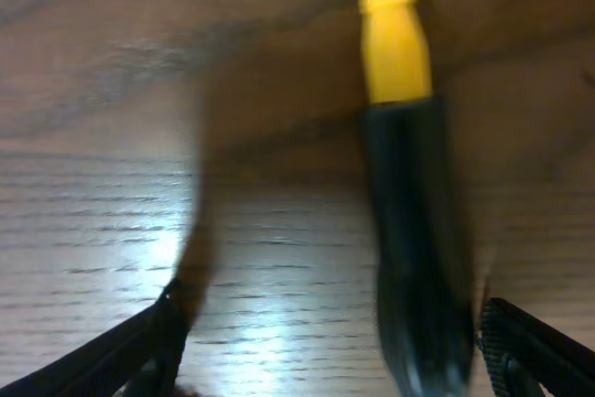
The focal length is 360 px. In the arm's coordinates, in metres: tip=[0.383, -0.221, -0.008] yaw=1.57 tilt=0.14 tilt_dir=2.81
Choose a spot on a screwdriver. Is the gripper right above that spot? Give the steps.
Screwdriver: pixel (424, 270)
Where the gripper would land: (328, 319)
Gap right in the image ≈ 0.019 m
Gap up in the image ≈ 0.025 m
Image right, in the arm's axes = (cos(yaw), sin(yaw)) = (cos(1.57), sin(1.57)) = (0.001, 1.000)
Image up, in the arm's axes = (-sin(yaw), cos(yaw)) = (-1.000, 0.001)
Move = gap right × image right + gap up × image up = 0.019 × (0.001, 1.000) + 0.025 × (-1.000, 0.001) = (-0.025, 0.019) m
Target = tip + move = (0.383, -0.221) + (-0.025, 0.019) = (0.358, -0.202) m
Distance to move = √((-0.025)² + 0.019²) = 0.031 m
Lined up (within 0.02 m)? 0.031 ≥ 0.02, so no
